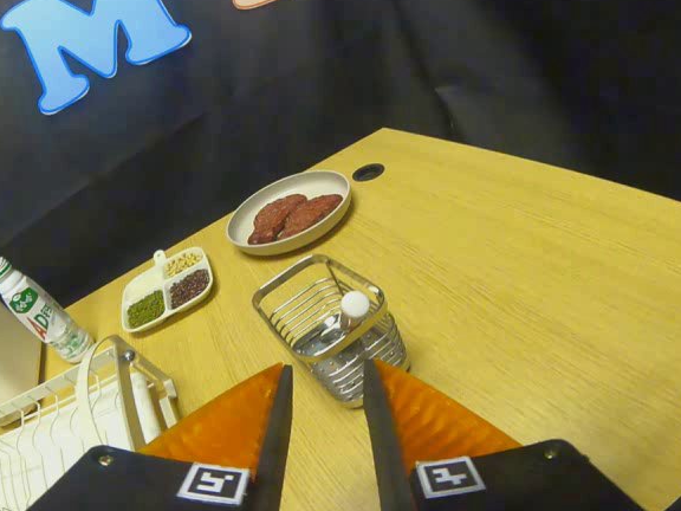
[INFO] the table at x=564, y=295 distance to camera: 0.287 m
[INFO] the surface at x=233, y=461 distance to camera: 0.083 m
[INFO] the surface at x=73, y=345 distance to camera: 0.428 m
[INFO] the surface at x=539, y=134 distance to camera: 0.749 m
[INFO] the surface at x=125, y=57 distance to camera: 0.589 m
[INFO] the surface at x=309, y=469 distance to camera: 0.251 m
